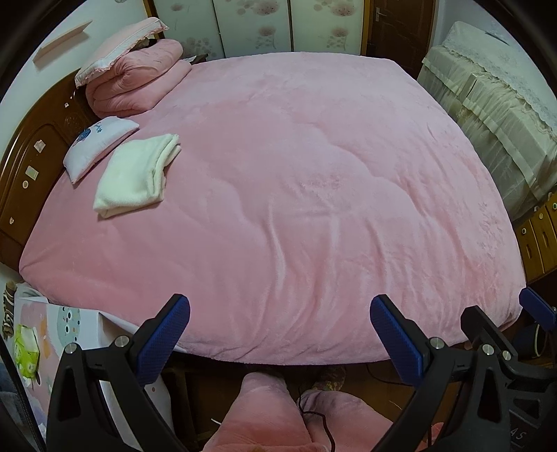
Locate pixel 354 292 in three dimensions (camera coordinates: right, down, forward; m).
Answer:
(0.101, 0.071, 0.257)

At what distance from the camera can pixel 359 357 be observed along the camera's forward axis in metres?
0.236

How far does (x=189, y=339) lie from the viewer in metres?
0.282

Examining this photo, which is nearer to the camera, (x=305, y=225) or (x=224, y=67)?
(x=305, y=225)

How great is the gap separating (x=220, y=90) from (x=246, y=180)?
74.1 cm

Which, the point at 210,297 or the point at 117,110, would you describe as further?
the point at 117,110

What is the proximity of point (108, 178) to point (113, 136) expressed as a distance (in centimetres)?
46.6

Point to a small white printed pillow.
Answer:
[99,146]

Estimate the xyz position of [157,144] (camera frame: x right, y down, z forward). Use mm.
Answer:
(-334, -264, 492)

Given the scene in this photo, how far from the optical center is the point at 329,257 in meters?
0.288

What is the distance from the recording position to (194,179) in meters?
0.446

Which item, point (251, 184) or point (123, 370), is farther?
point (251, 184)

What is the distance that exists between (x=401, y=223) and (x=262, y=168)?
278 mm

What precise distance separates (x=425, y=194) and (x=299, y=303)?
282mm

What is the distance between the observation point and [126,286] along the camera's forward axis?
340 mm

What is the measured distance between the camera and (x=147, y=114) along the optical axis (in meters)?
0.850

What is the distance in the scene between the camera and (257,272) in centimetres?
30.4

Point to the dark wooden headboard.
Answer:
(31, 167)

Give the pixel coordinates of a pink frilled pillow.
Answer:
[118, 45]

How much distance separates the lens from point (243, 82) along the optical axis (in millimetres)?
822
